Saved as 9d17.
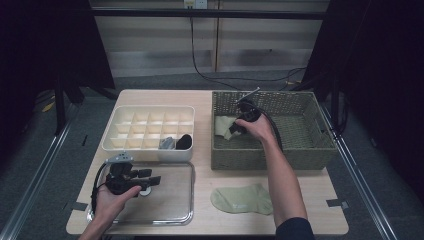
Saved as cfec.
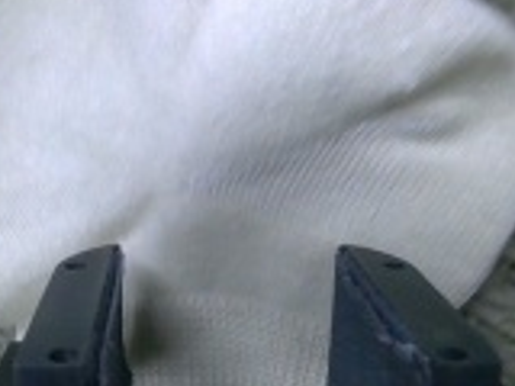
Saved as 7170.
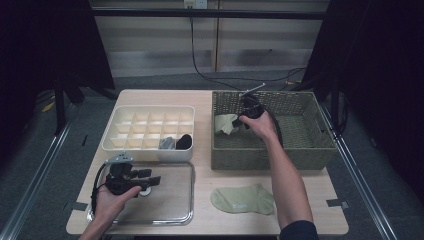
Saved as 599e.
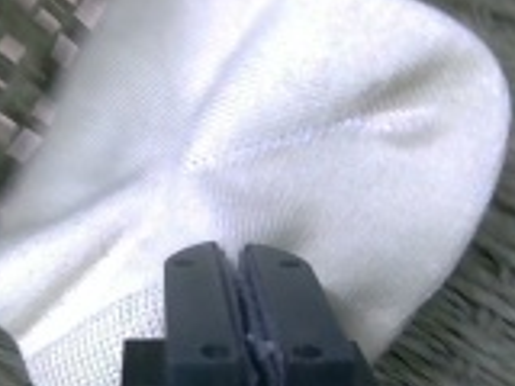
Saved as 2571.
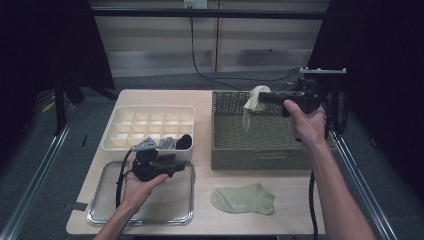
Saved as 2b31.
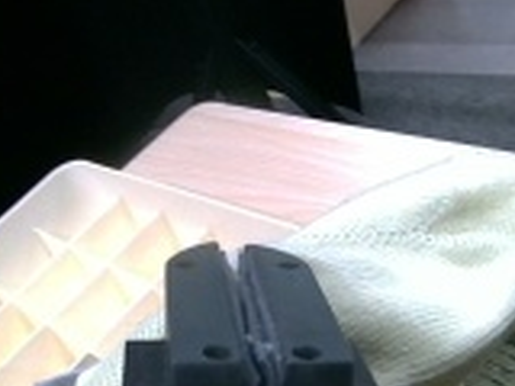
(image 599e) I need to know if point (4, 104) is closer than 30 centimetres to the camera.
yes
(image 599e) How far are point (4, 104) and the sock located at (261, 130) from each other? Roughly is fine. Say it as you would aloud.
six centimetres
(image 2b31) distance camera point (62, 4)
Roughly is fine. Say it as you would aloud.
one hundred forty-seven centimetres
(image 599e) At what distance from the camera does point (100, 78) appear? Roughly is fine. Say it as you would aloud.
sixteen centimetres
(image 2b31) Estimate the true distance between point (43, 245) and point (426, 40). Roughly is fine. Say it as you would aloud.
one hundred fifty-seven centimetres
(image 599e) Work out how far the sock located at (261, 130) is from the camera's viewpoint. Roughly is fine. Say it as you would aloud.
thirteen centimetres
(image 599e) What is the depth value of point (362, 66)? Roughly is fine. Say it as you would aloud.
thirteen centimetres
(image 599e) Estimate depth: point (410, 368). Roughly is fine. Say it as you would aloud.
fourteen centimetres
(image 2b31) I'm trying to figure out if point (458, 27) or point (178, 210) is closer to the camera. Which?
point (178, 210)
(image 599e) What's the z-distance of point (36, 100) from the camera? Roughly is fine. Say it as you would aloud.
sixteen centimetres
